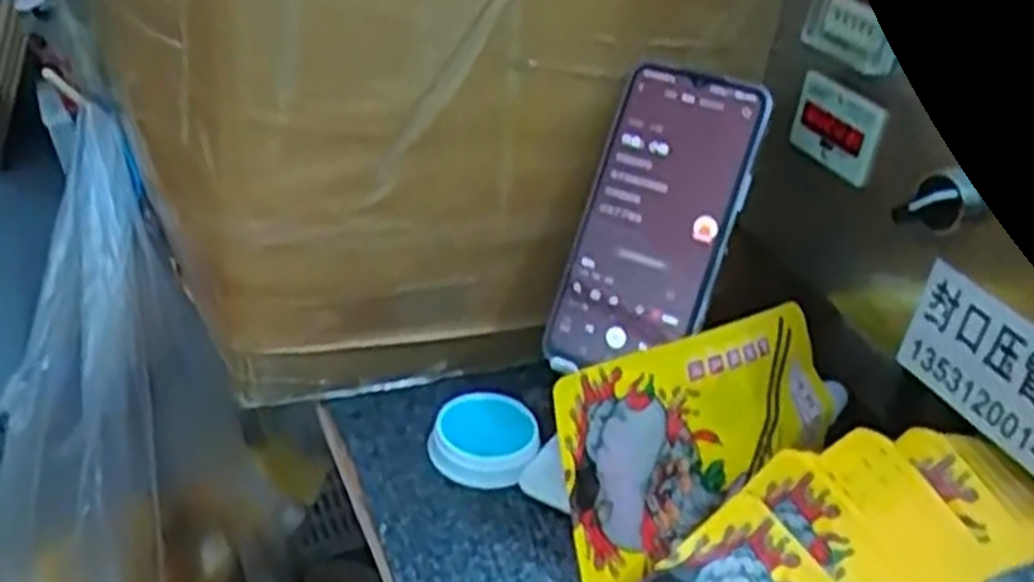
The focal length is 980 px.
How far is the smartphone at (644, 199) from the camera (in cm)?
49.0
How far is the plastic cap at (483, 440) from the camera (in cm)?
54.4
